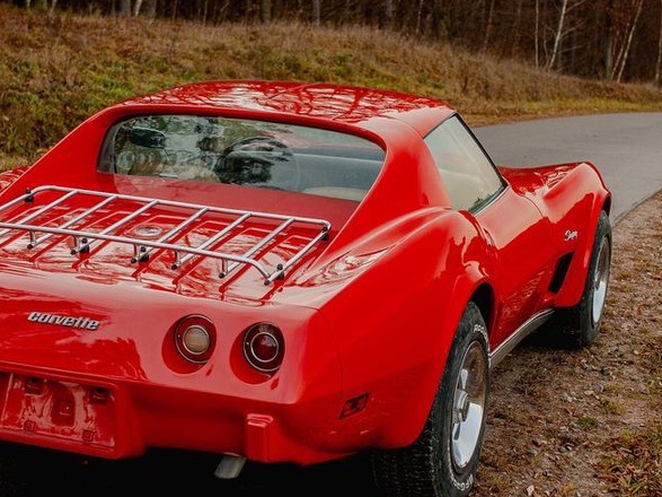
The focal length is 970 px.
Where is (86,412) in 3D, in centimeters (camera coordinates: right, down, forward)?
(-70, 47, 276)

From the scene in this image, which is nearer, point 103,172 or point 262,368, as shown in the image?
point 262,368

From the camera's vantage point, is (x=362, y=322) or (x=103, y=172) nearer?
(x=362, y=322)

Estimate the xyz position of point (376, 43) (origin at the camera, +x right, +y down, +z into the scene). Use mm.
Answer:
(989, -4487, 21336)

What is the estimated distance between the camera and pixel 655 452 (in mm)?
3907

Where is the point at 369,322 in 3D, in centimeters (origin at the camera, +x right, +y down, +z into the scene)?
(11, 22, 285)

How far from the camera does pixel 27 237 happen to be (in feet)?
10.5

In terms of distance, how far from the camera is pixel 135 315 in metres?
2.74

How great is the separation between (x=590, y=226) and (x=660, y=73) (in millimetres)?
47437

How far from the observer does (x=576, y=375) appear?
16.1ft

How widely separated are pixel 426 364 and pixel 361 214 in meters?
0.56

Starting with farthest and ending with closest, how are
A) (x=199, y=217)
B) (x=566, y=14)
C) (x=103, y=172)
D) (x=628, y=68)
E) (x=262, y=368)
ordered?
1. (x=628, y=68)
2. (x=566, y=14)
3. (x=103, y=172)
4. (x=199, y=217)
5. (x=262, y=368)

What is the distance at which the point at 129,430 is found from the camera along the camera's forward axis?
2.74 meters

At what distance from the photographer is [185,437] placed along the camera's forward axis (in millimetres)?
2748

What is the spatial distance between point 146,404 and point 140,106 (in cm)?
166

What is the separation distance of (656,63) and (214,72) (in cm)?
3707

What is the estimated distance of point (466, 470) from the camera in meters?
3.47

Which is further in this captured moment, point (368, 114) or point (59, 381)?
point (368, 114)

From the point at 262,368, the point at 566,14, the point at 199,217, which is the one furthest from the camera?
the point at 566,14

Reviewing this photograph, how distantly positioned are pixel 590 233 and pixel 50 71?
10403 millimetres

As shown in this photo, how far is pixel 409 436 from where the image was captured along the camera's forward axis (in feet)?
9.87

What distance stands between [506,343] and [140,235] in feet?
5.59

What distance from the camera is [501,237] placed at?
13.0 ft
